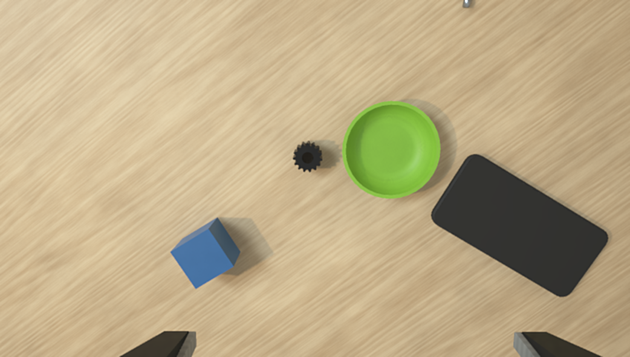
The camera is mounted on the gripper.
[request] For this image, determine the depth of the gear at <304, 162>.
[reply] 41.2 cm
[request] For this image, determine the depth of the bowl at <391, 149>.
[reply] 42.4 cm
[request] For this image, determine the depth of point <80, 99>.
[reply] 42.1 cm
